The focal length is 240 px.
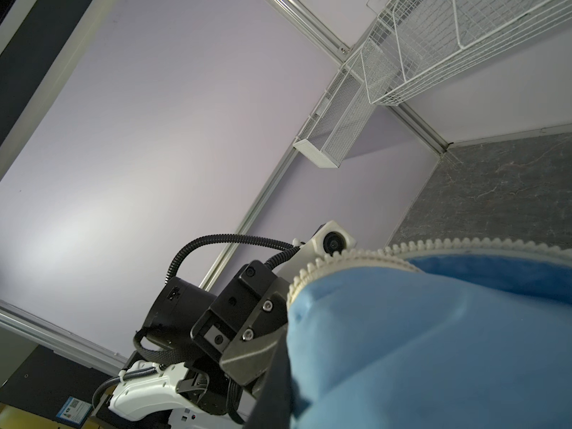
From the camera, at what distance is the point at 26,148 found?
615 mm

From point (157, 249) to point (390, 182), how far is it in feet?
2.305

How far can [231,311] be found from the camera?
0.166m

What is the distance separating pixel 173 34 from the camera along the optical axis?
0.621 meters

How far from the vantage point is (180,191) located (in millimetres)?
667

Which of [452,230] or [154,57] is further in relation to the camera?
[154,57]

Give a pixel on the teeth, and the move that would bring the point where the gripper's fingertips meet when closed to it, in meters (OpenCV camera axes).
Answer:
(360, 256), offset (0.029, -0.030, 0.011)

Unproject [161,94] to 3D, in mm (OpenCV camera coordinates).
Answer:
(-321, -291, 634)

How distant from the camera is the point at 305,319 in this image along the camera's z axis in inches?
3.43

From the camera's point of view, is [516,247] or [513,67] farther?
[513,67]

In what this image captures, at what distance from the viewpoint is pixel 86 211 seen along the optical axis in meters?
0.647

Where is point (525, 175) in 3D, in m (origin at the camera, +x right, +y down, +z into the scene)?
(0.470, -0.072, 0.441)

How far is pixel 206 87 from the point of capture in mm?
643

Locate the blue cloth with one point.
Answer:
(435, 353)

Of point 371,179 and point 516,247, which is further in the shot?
point 371,179

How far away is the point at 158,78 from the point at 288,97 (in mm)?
338

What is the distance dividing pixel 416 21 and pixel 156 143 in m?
0.654

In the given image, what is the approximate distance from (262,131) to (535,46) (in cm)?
56.9

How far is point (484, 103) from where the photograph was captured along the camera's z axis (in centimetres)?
52.0
